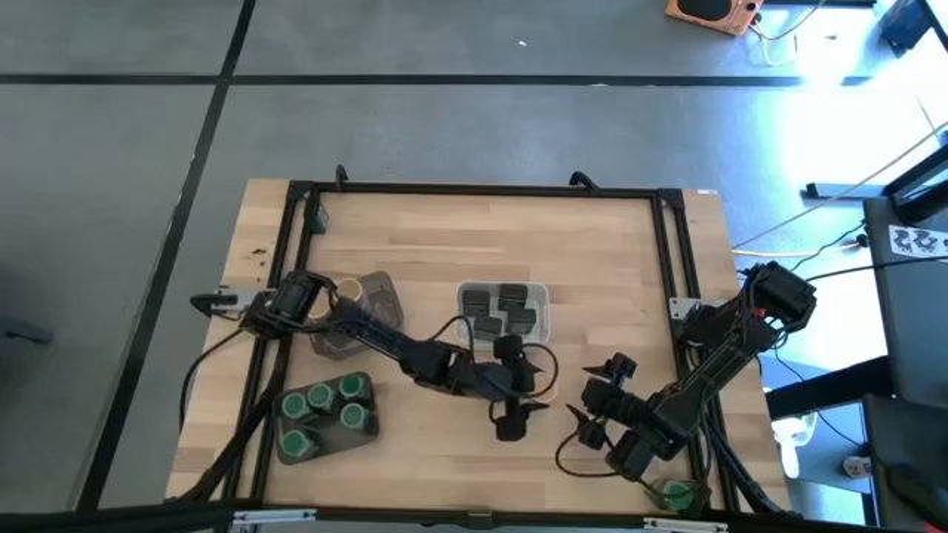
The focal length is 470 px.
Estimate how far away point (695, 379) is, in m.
0.698
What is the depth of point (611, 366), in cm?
88.6
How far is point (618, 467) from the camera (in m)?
0.770
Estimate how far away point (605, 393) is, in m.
0.828
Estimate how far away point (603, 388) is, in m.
0.828
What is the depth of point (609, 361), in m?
0.893
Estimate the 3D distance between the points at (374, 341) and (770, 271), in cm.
59.5
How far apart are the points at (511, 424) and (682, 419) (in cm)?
27.8
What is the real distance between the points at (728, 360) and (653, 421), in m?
0.147
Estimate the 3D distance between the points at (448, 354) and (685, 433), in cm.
39.0
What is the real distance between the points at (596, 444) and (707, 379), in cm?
26.3
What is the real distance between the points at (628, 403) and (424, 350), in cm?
37.0
